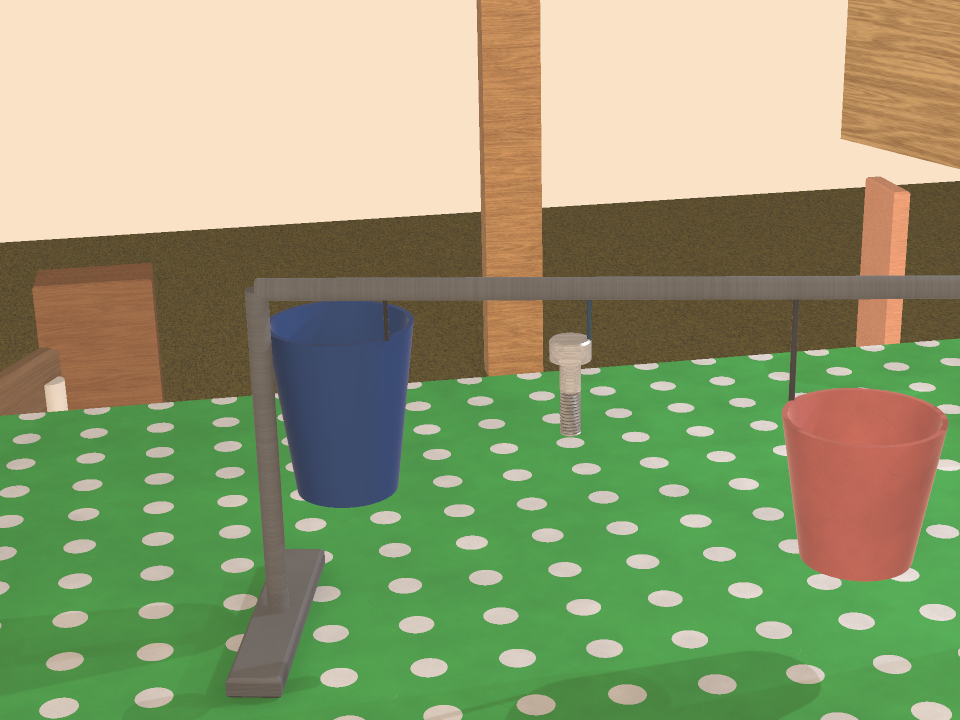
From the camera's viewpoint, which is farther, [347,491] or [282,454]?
[282,454]

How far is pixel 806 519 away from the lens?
0.858 m

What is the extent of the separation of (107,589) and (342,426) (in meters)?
0.211

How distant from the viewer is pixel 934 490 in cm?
110.7

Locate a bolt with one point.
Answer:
[570, 363]

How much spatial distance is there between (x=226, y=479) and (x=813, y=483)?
469 millimetres

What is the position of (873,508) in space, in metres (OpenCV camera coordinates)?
(0.202, 0.076, 0.832)

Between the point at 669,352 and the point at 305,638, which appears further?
the point at 669,352

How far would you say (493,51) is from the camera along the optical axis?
3.747 metres

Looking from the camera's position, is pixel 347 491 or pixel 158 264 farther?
pixel 158 264

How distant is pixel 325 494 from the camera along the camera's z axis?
0.916m

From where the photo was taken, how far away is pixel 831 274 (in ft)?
15.733

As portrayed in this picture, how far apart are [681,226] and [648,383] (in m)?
4.094

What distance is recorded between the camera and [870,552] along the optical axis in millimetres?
845

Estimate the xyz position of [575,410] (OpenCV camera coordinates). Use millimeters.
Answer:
(52, 28, 885)

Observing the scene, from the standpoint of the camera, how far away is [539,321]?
3.985m

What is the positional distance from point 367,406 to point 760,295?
22.2 centimetres

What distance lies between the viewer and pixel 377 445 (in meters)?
0.907
